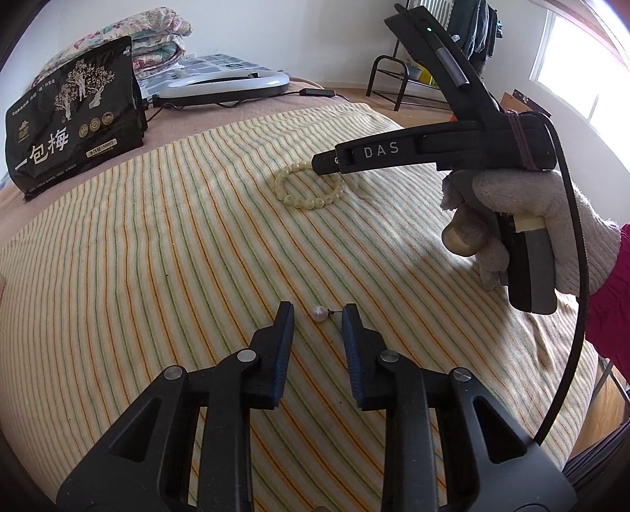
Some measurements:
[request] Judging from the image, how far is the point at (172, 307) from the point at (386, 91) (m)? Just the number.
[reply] 2.298
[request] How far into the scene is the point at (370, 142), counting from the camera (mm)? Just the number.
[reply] 121
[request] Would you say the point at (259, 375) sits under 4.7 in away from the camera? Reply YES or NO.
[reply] YES.
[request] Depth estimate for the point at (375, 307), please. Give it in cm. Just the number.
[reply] 13.4
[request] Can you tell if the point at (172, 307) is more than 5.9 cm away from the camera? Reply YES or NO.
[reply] YES.
